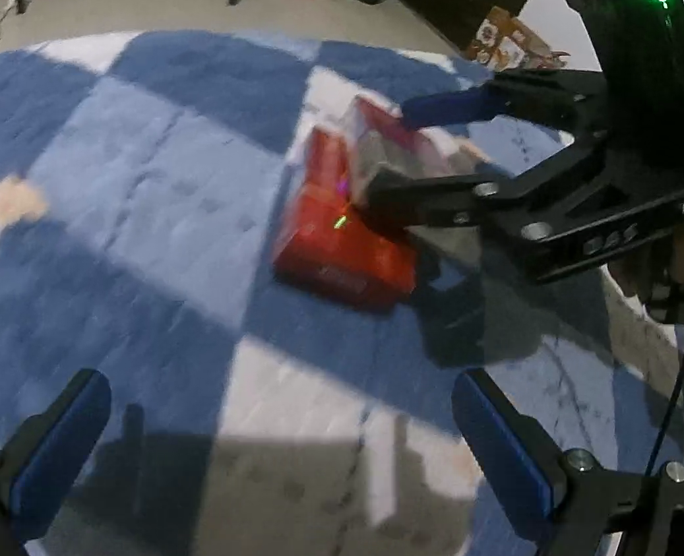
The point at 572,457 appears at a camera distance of 3in.
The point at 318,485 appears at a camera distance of 6in.
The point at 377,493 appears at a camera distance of 6in.
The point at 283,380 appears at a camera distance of 6in.
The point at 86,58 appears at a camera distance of 7in.
